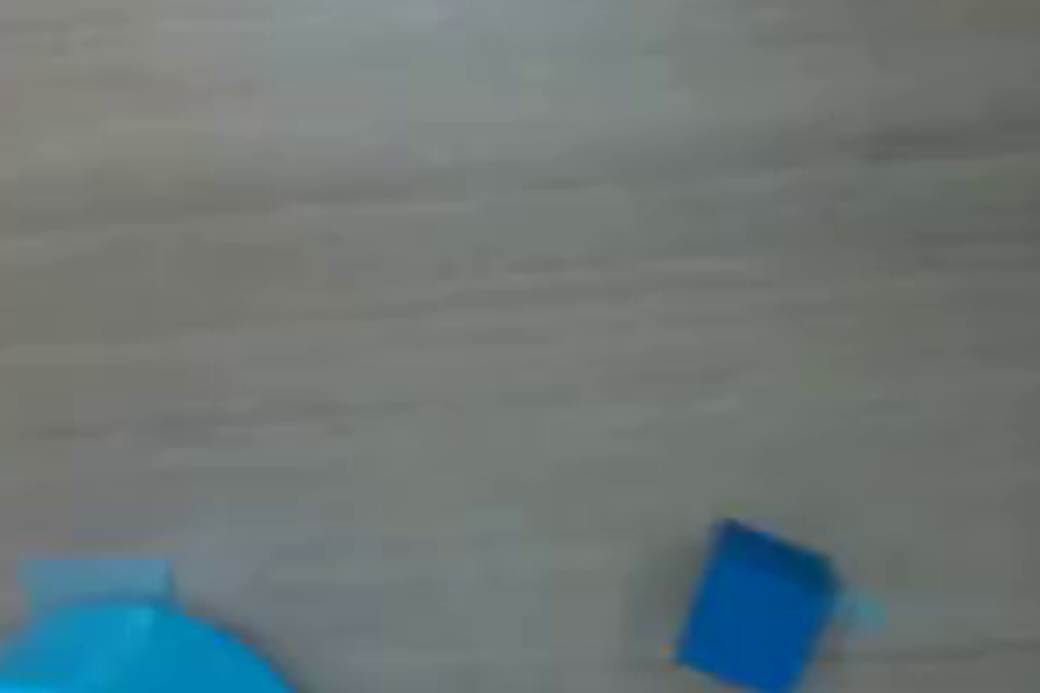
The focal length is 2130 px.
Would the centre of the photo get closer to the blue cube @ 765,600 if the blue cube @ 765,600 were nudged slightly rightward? no
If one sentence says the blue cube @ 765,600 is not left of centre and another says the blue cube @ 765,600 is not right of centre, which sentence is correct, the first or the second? the first
